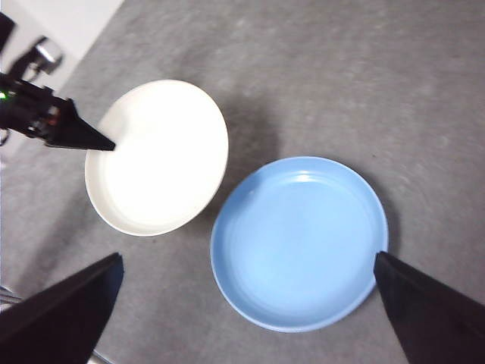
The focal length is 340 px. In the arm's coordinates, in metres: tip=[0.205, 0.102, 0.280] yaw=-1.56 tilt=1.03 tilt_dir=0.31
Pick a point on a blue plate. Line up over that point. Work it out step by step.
Blue plate: at (299, 243)
Where the gripper would land: (369, 355)
Offset right in the picture ≈ -0.054 m
Offset up in the picture ≈ 0.116 m
Picture right, in the arm's axes = (cos(yaw), sin(yaw)) = (cos(-1.56), sin(-1.56)) = (0.011, -1.000)
Picture up, in the arm's axes = (-sin(yaw), cos(yaw)) = (1.000, 0.011)
Move = offset right × picture right + offset up × picture up = -0.054 × (0.011, -1.000) + 0.116 × (1.000, 0.011) = (0.115, 0.055) m
Goal = tip + move = (0.205, 0.102) + (0.115, 0.055) = (0.320, 0.157) m
Distance to move = √(0.115² + 0.055²) = 0.127 m
Already lined up (within 0.02 m)? 0.127 ≥ 0.02, so no
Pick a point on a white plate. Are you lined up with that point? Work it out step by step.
White plate: at (155, 167)
Where the gripper would land: (369, 355)
Offset right in the picture ≈ -0.219 m
Offset up in the picture ≈ 0.221 m
Picture right, in the arm's axes = (cos(yaw), sin(yaw)) = (cos(-1.56), sin(-1.56)) = (0.011, -1.000)
Picture up, in the arm's axes = (-sin(yaw), cos(yaw)) = (1.000, 0.011)
Move = offset right × picture right + offset up × picture up = -0.219 × (0.011, -1.000) + 0.221 × (1.000, 0.011) = (0.219, 0.221) m
Goal = tip + move = (0.205, 0.102) + (0.219, 0.221) = (0.424, 0.323) m
Distance to move = √(0.219² + 0.221²) = 0.311 m
Lined up (within 0.02 m)? 0.311 ≥ 0.02, so no
